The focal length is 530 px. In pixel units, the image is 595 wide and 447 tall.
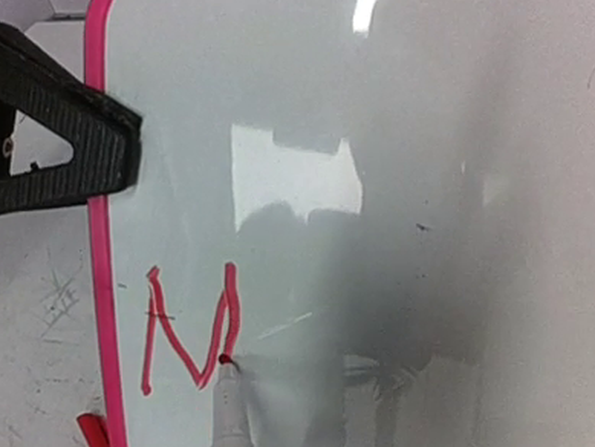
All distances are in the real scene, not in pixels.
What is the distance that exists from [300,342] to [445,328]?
0.117 feet

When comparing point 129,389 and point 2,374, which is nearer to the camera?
point 129,389

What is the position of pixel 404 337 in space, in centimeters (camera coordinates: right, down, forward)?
(2.6, 2.7, 12.3)

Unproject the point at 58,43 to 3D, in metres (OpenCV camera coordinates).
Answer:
(-0.301, -0.239, 0.607)

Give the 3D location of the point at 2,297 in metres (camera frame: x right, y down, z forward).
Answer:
(-0.224, 0.055, 0.355)

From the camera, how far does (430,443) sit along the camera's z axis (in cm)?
12.9

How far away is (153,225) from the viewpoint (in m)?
0.126

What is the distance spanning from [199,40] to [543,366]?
0.373 ft

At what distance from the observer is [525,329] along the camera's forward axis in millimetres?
118

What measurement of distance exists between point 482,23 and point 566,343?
0.254 feet

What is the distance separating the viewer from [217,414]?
11.8 cm

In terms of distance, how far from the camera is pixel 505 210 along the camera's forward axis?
0.113 metres

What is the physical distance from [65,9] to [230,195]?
748 millimetres

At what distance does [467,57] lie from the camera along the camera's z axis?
107 millimetres

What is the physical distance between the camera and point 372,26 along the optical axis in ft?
0.356

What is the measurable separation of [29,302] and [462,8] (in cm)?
35.4

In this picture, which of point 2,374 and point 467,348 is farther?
point 2,374

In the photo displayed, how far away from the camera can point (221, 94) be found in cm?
11.7

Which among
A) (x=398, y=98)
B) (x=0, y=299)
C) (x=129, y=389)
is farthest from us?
(x=0, y=299)

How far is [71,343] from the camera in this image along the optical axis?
12.84 inches

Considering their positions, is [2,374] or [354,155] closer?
[354,155]

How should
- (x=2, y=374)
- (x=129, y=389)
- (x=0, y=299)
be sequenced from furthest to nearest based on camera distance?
(x=0, y=299) > (x=2, y=374) > (x=129, y=389)

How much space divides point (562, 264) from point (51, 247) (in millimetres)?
370
